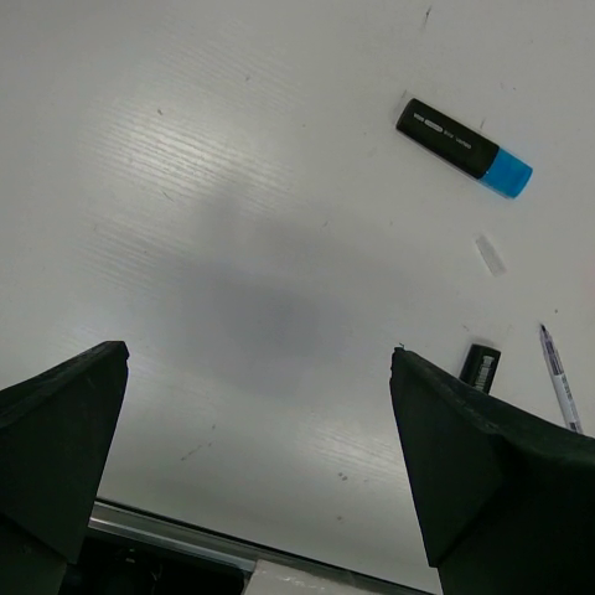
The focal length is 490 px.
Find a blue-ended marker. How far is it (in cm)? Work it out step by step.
Position in the image: (455, 143)
Opposite edges: (404, 111), (525, 185)
Apparent span = sqrt((525 - 404)^2 + (185 - 111)^2) = 142 px
Actual span: about 10.5 cm
Depth = focal length * actual span / apparent span = 490 * 10.5 / 142 = 36.2 cm
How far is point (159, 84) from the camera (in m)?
0.330
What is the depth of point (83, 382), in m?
0.118
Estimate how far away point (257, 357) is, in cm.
38.0
